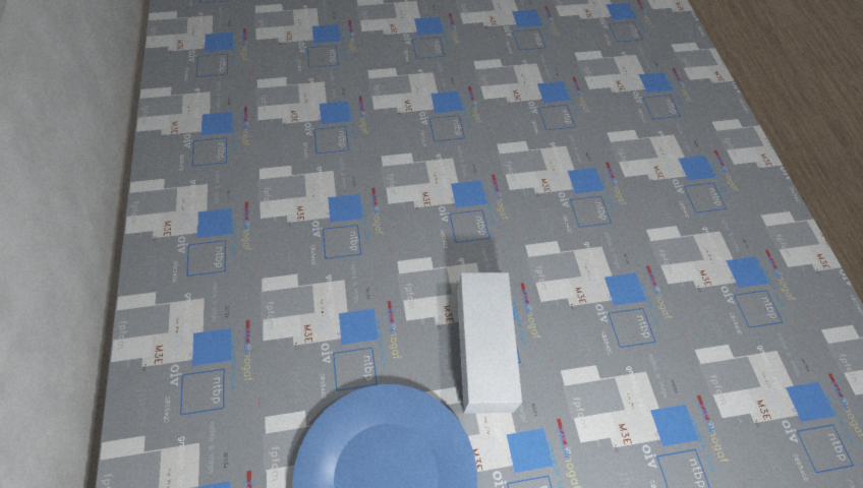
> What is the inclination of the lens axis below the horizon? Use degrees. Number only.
61
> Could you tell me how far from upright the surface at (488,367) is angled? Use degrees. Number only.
90
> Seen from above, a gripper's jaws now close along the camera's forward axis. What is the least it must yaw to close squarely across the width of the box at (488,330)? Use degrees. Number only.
88
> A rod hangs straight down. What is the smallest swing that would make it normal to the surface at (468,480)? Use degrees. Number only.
12
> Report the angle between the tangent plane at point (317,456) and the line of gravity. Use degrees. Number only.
78
